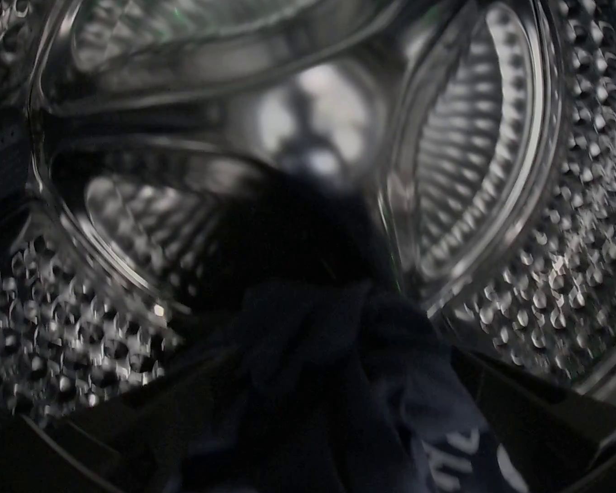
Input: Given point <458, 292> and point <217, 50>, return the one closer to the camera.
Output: For point <458, 292> versus point <217, 50>, closer to the camera is point <217, 50>.
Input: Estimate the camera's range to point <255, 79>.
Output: From the viewpoint of this photo, point <255, 79> is 11.8 centimeters away.
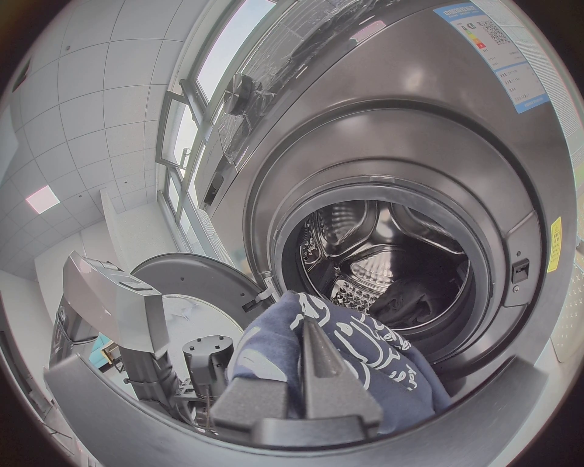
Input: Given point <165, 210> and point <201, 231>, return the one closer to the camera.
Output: For point <165, 210> versus point <201, 231>, closer to the camera is point <201, 231>.
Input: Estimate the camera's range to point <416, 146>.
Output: From the viewpoint of this photo, point <416, 146> is 9.9 centimeters away.
